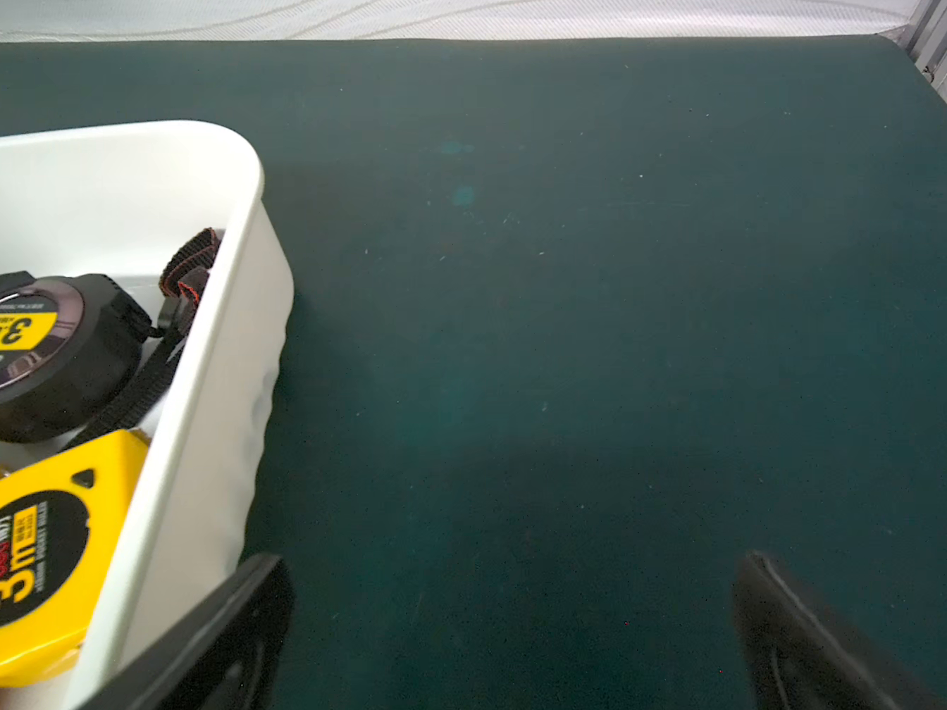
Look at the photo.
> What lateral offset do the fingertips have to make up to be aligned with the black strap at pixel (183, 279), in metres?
left 0.139m
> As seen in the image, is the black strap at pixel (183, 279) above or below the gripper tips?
above
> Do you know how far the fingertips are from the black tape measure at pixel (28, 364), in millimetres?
approx. 180mm
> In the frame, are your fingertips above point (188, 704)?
yep
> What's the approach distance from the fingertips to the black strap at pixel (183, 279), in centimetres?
approx. 12.8cm
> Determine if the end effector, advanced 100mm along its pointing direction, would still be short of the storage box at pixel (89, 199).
yep
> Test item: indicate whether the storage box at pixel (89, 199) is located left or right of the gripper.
left
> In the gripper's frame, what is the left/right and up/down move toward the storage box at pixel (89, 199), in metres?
left 0.195m, then up 0.035m
